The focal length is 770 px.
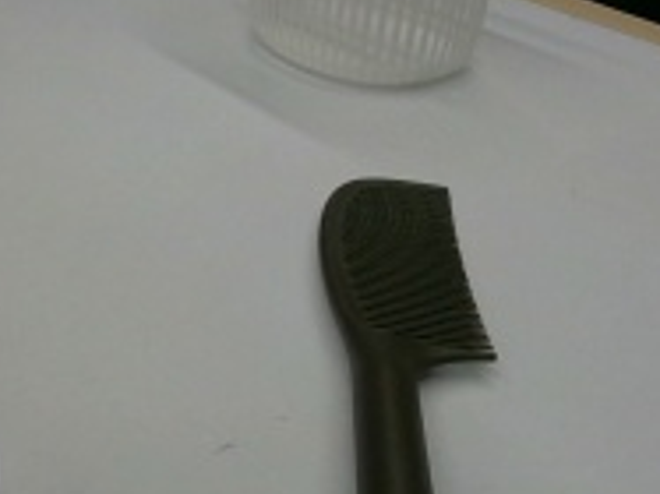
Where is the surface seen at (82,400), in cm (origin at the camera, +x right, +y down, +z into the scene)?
(-7.1, 4.4, 21.5)

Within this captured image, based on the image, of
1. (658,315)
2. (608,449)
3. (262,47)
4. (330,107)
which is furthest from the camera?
(262,47)

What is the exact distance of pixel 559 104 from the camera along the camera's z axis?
394 millimetres

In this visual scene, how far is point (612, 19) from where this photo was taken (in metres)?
0.55

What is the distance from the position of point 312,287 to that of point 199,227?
53 mm

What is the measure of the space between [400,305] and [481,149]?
0.13 m

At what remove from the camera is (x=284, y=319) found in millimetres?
250

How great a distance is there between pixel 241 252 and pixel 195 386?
67 millimetres

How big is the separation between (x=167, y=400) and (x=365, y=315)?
2.60 inches

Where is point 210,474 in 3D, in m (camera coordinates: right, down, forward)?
(-0.032, 0.060, 0.199)

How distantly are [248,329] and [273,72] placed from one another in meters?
0.19

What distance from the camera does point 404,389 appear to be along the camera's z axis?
215mm

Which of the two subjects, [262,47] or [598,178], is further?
[262,47]

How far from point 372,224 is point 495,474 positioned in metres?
0.11

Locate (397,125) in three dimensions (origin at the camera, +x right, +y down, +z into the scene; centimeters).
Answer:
(3.1, -5.6, 36.4)

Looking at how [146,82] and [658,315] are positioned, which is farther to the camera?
[146,82]

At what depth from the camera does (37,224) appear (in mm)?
280

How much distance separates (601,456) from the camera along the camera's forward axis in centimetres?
21.5

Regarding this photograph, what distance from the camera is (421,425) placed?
21.0 centimetres

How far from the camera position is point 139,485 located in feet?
0.64

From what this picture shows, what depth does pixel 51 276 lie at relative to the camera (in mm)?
256

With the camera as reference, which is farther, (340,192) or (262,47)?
(262,47)

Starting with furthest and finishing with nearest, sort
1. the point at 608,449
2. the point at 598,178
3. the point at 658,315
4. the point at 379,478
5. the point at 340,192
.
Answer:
the point at 598,178, the point at 340,192, the point at 658,315, the point at 608,449, the point at 379,478
